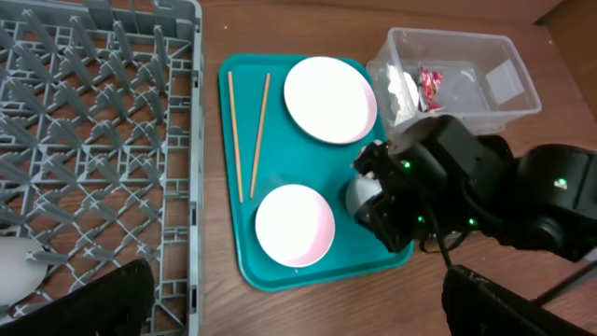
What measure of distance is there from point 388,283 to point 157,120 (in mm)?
459

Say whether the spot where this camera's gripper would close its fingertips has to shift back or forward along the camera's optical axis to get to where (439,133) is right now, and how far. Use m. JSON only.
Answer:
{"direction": "forward", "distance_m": 0.168}

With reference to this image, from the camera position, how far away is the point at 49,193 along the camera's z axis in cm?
39.1

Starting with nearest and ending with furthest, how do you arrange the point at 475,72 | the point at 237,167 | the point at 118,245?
the point at 118,245, the point at 237,167, the point at 475,72

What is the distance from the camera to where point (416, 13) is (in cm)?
75.7

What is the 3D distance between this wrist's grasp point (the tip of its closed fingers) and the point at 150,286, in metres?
0.046

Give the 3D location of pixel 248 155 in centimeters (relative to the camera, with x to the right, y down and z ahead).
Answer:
(-8.5, -2.2, 51.0)

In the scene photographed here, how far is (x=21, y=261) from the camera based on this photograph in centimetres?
31.0

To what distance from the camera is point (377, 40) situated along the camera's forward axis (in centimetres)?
68.9

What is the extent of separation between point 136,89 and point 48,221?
0.229m

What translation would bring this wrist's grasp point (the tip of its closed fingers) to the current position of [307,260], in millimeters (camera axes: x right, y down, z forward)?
(13, 100, 344)

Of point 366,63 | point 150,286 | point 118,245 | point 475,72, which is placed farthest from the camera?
point 475,72

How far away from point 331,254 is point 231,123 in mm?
274

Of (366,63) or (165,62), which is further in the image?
(366,63)

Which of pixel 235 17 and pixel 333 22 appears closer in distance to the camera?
pixel 235 17

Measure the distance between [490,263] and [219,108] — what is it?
22.77 inches

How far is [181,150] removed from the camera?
1.547 ft

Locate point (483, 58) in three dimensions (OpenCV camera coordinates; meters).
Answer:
(0.426, -0.255, 0.693)

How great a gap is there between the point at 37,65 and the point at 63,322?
511 mm

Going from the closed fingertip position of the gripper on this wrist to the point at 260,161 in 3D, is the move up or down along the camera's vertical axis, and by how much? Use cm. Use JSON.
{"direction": "up", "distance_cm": 4.7}

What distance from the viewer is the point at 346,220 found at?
0.518m

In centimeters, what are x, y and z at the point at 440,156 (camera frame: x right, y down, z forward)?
(12.6, -1.1, 26.9)

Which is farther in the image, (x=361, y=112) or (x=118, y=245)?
(x=361, y=112)

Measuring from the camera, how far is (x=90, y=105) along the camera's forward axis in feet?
1.502

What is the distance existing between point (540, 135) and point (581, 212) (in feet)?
2.159

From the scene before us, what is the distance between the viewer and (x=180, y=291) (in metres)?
0.405

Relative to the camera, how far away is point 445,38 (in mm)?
615
